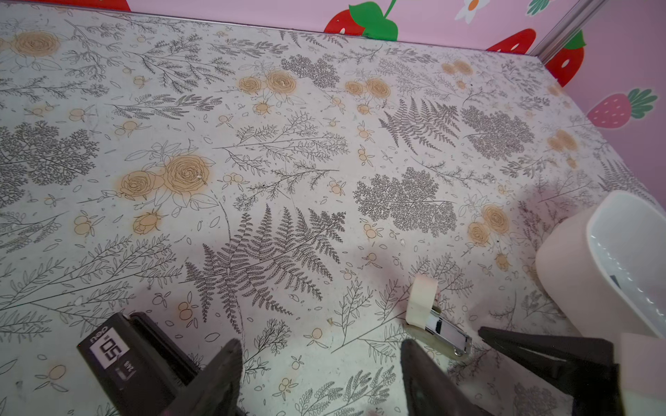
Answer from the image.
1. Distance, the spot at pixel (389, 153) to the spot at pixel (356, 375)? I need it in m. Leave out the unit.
0.24
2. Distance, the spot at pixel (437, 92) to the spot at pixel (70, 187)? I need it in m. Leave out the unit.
0.48
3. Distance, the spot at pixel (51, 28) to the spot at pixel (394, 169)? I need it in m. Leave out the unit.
0.43
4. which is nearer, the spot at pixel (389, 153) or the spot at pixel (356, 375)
spot at pixel (356, 375)
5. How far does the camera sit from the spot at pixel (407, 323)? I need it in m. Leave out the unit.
0.21
